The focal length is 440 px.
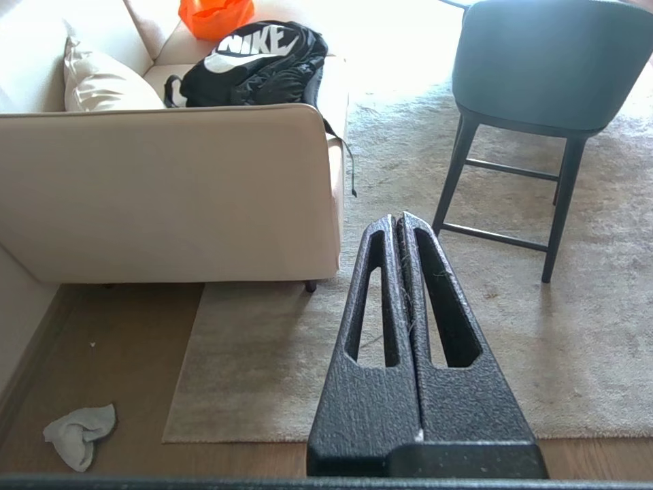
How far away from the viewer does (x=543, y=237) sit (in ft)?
4.625

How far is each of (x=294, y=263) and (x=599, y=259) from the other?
3.172ft

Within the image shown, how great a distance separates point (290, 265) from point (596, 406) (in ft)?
2.817

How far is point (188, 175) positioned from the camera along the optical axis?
948 mm

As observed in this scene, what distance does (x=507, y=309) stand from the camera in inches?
48.95

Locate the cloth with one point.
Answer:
(79,432)

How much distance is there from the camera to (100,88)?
106.0cm

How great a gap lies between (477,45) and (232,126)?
0.531m

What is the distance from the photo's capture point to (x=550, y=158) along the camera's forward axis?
1.662 m

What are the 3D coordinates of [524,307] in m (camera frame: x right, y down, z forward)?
(0.581, 0.183, 1.244)

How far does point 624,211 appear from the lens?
1449 millimetres

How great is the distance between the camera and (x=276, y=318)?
4.266 ft

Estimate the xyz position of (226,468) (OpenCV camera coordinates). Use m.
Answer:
(-0.234, 0.526, 1.047)

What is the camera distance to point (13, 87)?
0.999m

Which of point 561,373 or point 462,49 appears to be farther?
point 561,373

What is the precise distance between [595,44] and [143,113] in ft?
2.864

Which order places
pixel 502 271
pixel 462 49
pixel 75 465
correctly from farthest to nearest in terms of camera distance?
pixel 502 271 > pixel 75 465 > pixel 462 49

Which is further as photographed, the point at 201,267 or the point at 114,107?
the point at 201,267

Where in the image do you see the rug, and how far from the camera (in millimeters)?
(605, 340), 1155 millimeters
